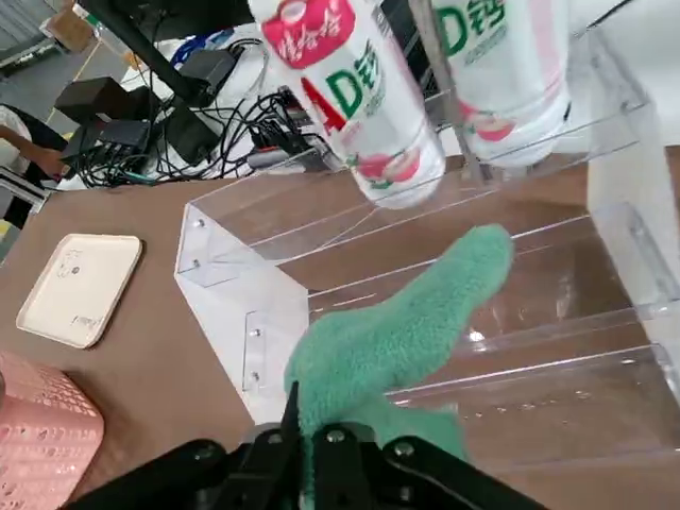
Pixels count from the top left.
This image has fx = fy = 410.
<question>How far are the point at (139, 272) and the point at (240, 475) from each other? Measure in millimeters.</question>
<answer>Around 739 millimeters.</answer>
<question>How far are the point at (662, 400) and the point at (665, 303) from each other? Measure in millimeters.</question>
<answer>Around 117 millimeters.</answer>
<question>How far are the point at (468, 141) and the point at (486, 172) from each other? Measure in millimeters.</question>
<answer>Around 24 millimeters.</answer>
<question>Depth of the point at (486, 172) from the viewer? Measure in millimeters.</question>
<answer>That's 278 millimeters.</answer>
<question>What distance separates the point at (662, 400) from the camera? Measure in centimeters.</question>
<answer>33.0 centimeters or so.</answer>
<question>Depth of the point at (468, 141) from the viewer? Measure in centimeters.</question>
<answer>Roughly 27.4 centimeters from the viewpoint.</answer>
